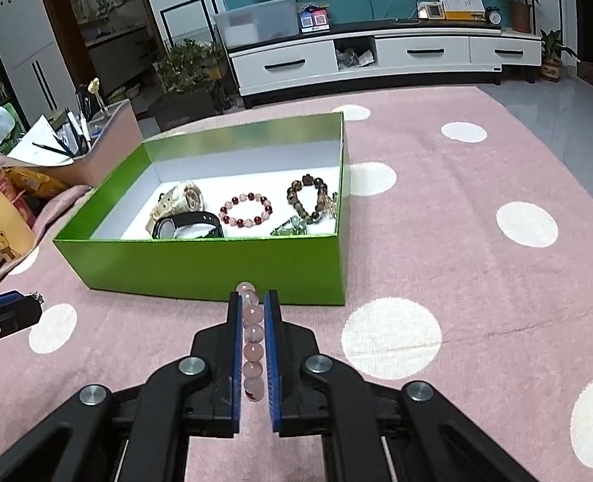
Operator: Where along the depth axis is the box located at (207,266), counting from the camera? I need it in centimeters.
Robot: 23.7 centimeters.
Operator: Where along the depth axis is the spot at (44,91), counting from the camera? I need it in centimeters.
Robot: 199.2 centimeters.
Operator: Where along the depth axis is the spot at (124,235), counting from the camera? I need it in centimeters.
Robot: 36.4 centimeters.
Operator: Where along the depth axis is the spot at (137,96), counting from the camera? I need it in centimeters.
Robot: 298.8 centimeters.
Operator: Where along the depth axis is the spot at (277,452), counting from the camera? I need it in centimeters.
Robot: 17.3 centimeters.
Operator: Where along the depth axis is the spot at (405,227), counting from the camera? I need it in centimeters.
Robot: 29.9 centimeters.
